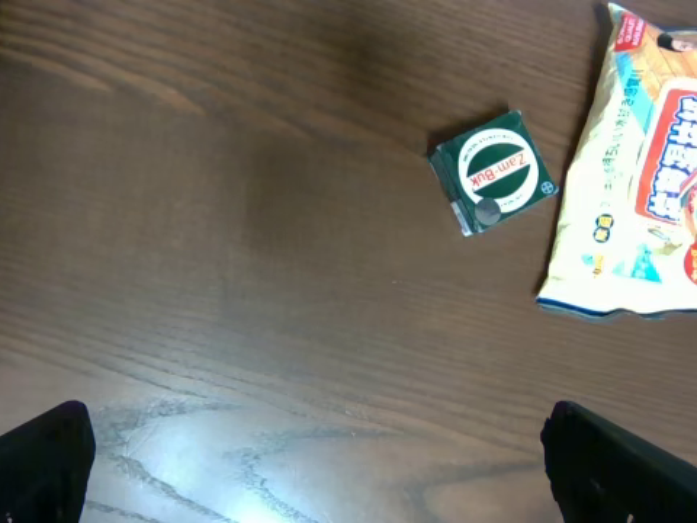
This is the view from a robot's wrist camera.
Please tell me the depth of point <635, 407> as seen from the camera. 0.345 m
I want to know how far point <42, 359> is from the camera. 0.276 m
How far does point <324, 153> lie from the point of view of this shot? 0.317 m
Checking: how far is point <153, 398> from my camera right now? 0.287 m
i need the depth for point <613, 189> 0.318 m
Estimate depth: point <654, 207>. 0.306 m
